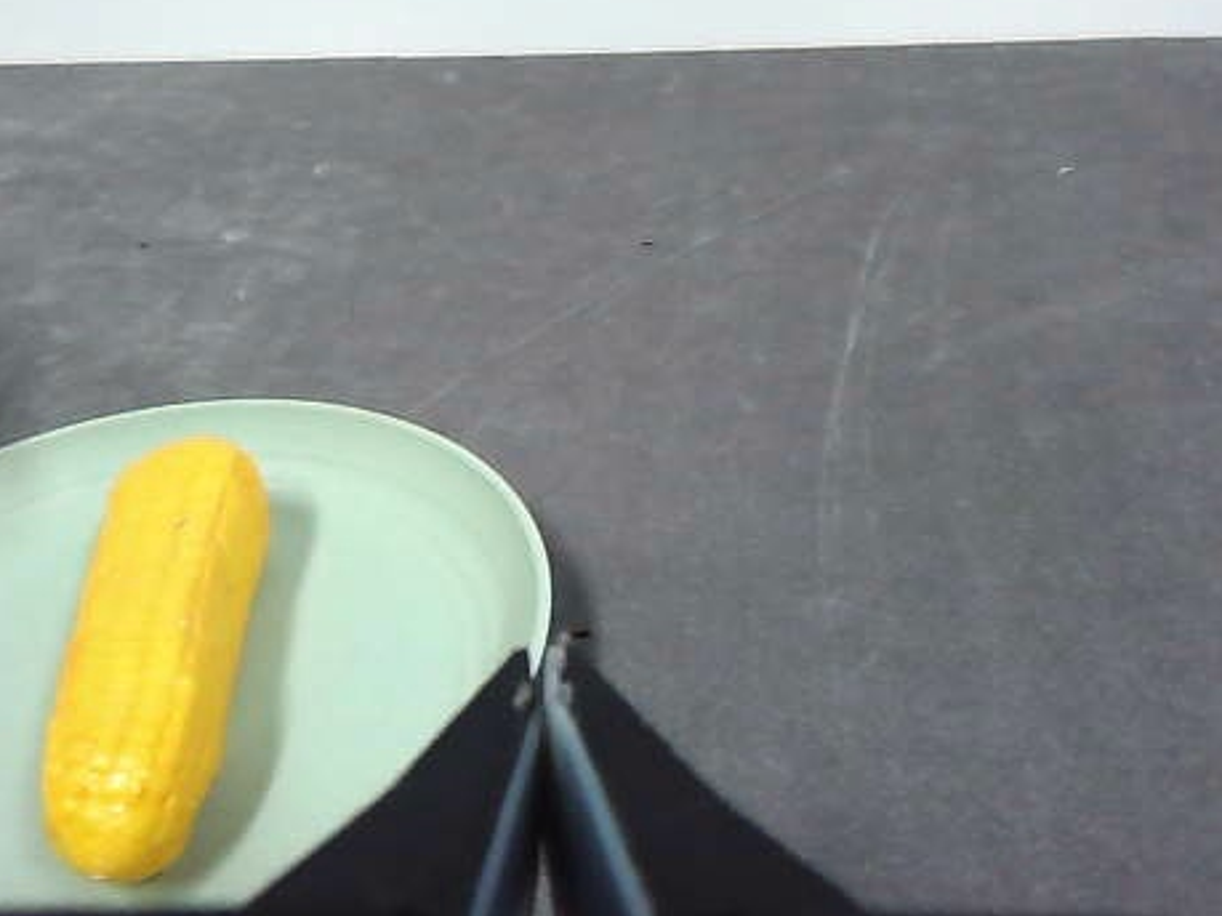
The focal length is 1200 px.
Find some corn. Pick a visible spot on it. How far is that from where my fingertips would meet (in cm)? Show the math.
Where the fingertips would meet: at (545, 678), depth ≈ 13.4 cm
Corn: at (137, 728), depth ≈ 24.4 cm
Forward = object depth - fingertip depth = 24.4 - 13.4 = 11.0 cm
Right of the fingertips ≈ -8.3 cm
Down from the fingertips ≈ 3.1 cm
Total distance = √(forward² + right² + down²) = √(11.0² + (-8.3)² + 3.1²) = 14.1 cm
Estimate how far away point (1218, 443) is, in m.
0.364
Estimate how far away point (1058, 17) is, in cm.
71.1
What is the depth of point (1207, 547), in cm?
32.4
